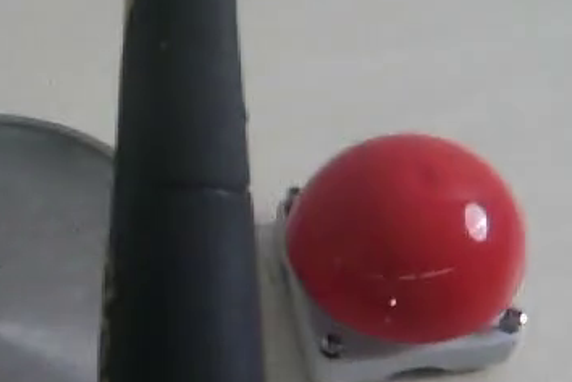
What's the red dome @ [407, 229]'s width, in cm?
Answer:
Around 9.1 cm across.
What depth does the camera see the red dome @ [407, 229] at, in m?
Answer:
0.288 m from the camera.
